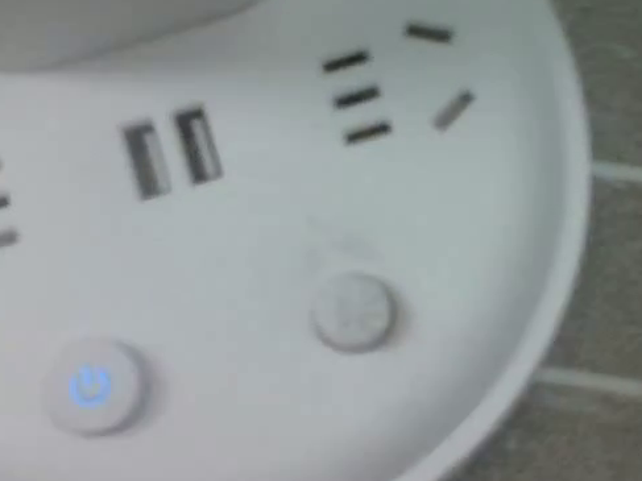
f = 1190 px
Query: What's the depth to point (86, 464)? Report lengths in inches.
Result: Around 7.4 inches.
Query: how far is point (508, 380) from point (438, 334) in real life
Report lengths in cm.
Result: Close to 1.3 centimetres.
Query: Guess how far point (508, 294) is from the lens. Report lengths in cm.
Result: Somewhere near 18.6 centimetres.
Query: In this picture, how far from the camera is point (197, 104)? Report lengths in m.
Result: 0.198 metres, roughly.
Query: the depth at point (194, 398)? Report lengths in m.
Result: Maybe 0.187 metres.
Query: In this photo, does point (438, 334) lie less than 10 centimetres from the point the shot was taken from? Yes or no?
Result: no
